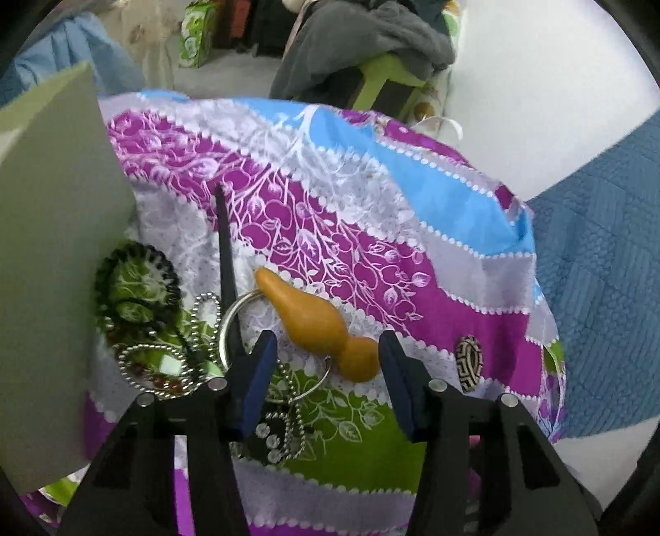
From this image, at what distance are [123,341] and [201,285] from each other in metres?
0.058

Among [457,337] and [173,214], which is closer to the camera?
[173,214]

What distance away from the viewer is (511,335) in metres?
0.171

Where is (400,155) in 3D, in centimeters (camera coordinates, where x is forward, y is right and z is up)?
(21.8, 7.0, 11.1)

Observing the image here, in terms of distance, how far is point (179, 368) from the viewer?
0.346ft

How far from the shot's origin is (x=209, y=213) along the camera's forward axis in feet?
0.476

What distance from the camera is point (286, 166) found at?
0.572 ft

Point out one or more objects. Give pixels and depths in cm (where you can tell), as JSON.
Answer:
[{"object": "patterned cloth", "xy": [371, 230], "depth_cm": 19.0}, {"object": "grey-green card", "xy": [54, 247]}, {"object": "orange gourd pendant", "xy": [317, 322], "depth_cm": 12.8}, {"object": "metal key ring", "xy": [227, 321]}, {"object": "black-and-cream patterned bangle", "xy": [468, 363]}, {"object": "thin black stick", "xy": [225, 247], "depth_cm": 14.2}]

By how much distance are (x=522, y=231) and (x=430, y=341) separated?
15.8 centimetres

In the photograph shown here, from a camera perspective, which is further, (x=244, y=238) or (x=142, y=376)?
(x=244, y=238)

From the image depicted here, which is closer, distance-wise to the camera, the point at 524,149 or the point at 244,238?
the point at 244,238

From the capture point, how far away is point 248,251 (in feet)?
0.480

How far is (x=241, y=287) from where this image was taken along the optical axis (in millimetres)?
137

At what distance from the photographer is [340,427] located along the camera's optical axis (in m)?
0.132

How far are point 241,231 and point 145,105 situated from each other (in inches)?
6.06

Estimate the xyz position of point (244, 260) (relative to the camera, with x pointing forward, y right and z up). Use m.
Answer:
(0.144, -0.048, 0.007)

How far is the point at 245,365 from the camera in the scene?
0.283 feet

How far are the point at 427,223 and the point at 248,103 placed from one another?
7.94 inches
